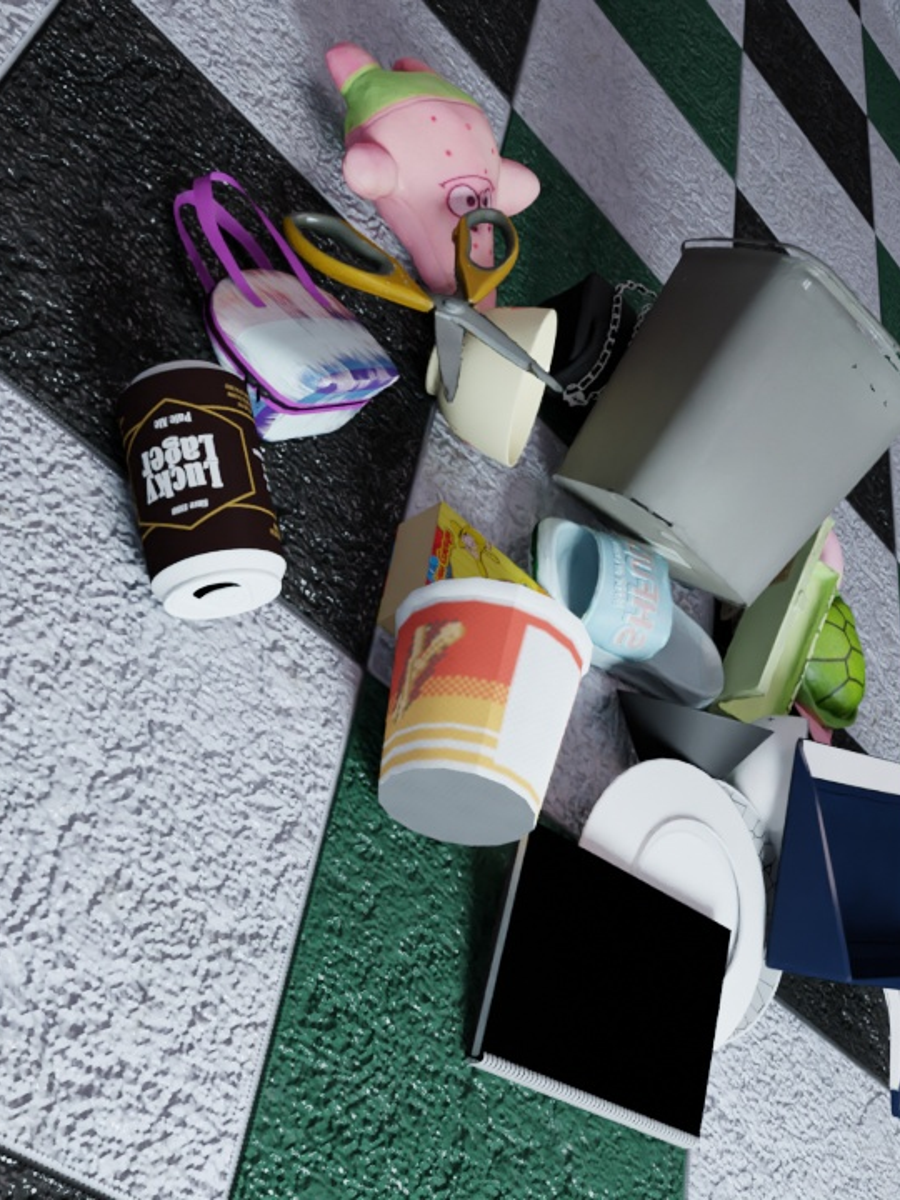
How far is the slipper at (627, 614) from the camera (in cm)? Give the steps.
Opposite edges: (566, 520), (693, 708)
Real span across the line of sight ≈ 17.5 cm
Span in the image = √((693 - 566)² + (708 - 520)²) = 227 px
Focal length ≈ 1530 px
Distance = focal length × real span / span in the image = 1530 × 17.5 / 227 = 118.0 cm
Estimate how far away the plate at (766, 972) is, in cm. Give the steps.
Opposite edges: (733, 782), (747, 1031)
Real span across the line of sight ≈ 18.0 cm
Span in the image = √((747 - 733)² + (1031 - 782)²) = 249 px
Distance = focal length × real span / span in the image = 1530 × 18.0 / 249 = 110.6 cm
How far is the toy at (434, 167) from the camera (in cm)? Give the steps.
Opposite edges: (339, 43), (452, 291)
Real span across the line of sight ≈ 20.6 cm
Span in the image = √((452 - 339)² + (291 - 43)²) = 273 px
Distance = focal length × real span / span in the image = 1530 × 20.6 / 273 = 115.5 cm
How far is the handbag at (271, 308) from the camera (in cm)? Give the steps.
Opposite edges: (174, 198), (355, 416)
Real span across the line of sight ≈ 17.8 cm
Span in the image = √((355 - 174)² + (416 - 198)²) = 283 px
Distance = focal length × real span / span in the image = 1530 × 17.8 / 283 = 96.2 cm
